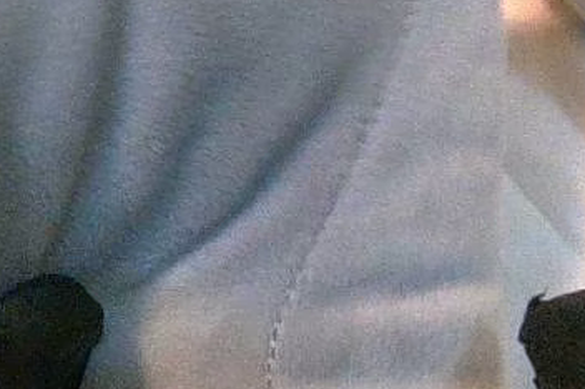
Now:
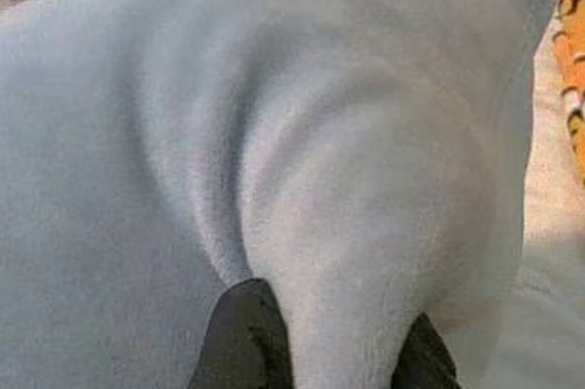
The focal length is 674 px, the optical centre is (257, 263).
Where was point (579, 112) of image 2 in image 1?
out of view
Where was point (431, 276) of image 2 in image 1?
moved
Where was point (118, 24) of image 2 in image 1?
out of view
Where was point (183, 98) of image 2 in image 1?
out of view
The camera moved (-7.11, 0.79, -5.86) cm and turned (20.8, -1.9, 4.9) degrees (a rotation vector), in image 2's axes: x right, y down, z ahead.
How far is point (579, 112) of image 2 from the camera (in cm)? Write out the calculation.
Match in image 1: out of view, so can't triangulate
Depth: about 46.9 cm
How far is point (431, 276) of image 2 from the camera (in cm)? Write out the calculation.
Match in image 1: it moved, so can't triangulate
Depth: about 7.8 cm
